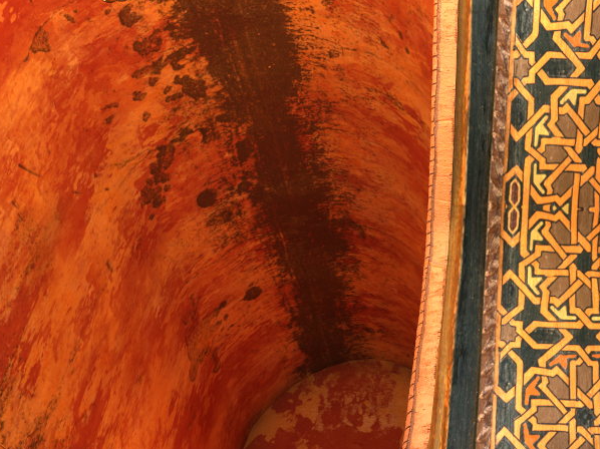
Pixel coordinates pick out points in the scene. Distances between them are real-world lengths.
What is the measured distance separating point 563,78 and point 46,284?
2.81m

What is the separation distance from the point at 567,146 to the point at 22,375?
284cm

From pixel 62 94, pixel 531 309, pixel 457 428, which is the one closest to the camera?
pixel 457 428

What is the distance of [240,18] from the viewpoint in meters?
5.33

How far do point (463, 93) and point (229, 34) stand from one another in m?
2.24

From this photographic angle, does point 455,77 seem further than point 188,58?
No

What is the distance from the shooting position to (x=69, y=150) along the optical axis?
16.3ft

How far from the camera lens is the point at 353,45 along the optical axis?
533 centimetres

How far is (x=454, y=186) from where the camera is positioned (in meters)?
3.54

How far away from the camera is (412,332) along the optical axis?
7.58m

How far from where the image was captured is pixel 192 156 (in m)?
5.87

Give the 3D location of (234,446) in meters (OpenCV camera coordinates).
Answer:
(-0.52, 1.93, 7.75)

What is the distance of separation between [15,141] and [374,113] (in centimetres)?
212

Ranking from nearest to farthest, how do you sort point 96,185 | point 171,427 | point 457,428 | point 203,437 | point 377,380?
point 457,428 < point 96,185 < point 171,427 < point 203,437 < point 377,380

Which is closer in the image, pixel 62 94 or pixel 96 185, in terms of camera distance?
pixel 62 94

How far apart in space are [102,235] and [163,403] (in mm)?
1484

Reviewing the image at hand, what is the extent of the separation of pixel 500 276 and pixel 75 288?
2562mm

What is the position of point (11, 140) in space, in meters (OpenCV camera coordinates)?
(-1.27, -0.37, 4.49)

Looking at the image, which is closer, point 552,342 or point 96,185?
point 552,342

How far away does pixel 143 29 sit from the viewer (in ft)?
16.8

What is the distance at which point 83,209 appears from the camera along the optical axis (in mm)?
5134

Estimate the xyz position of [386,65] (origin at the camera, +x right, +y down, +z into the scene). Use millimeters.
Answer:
(498, -953, 5258)

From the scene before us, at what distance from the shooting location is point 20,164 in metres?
4.56
